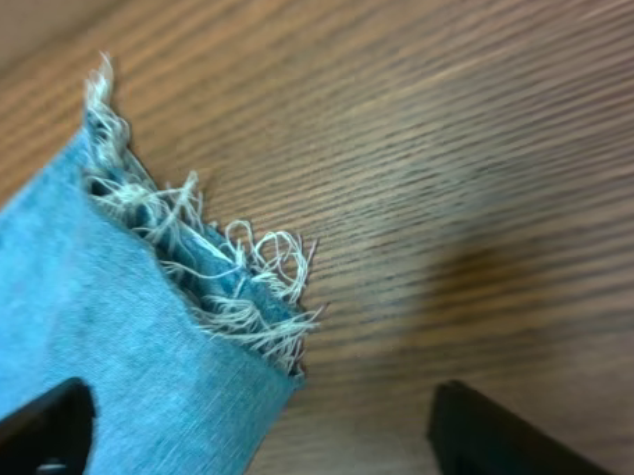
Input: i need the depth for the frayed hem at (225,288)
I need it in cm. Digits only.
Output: 16.4
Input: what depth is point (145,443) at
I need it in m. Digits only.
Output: 0.166
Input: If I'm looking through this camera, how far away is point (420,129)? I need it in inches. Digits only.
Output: 6.0
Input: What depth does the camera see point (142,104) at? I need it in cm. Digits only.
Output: 17.8
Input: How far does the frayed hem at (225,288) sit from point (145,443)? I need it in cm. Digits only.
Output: 6.9
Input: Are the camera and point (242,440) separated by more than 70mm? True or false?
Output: True
